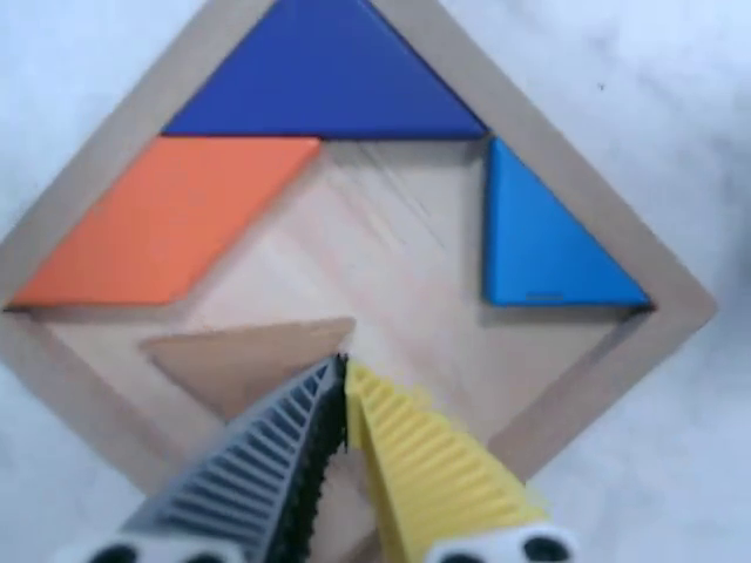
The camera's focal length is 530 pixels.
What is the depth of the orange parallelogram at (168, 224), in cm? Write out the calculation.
Physical span ≈ 2.7 cm
Edges: (120, 180), (212, 265)
Apparent span = √((212 - 120)² + (265 - 180)²) = 125 px
Distance from the camera = focal length · physical span / apparent span = 530 · 2.7 / 125 = 11.4 cm
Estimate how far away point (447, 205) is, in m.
0.12
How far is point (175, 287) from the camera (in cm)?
12.1
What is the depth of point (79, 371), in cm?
12.7
